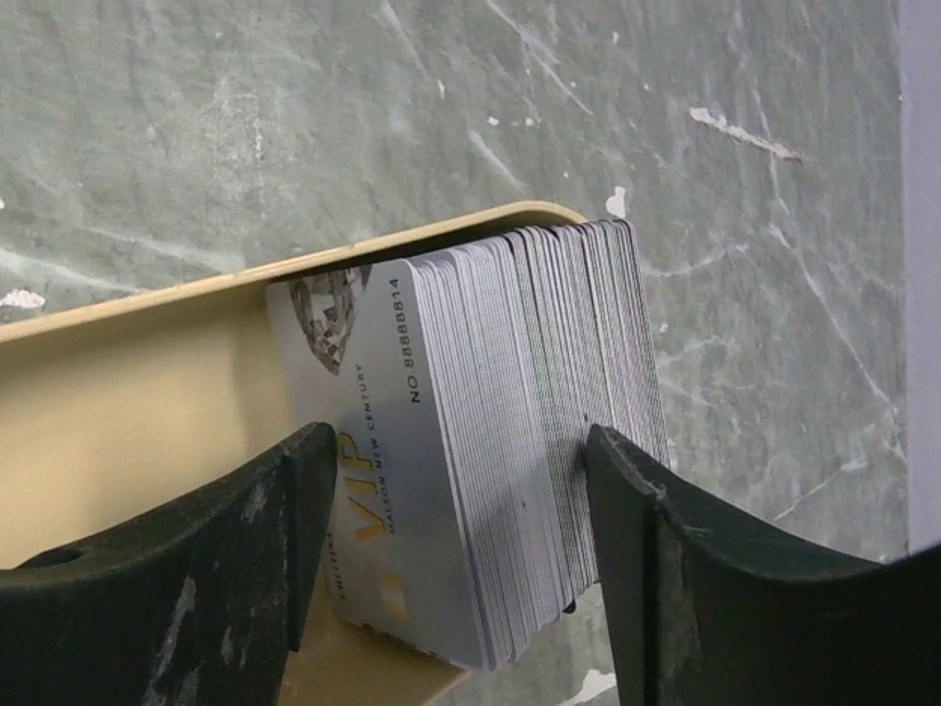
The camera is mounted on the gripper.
The gap from the gripper tips to the tan tray at pixel (32,428) is around 89 mm.
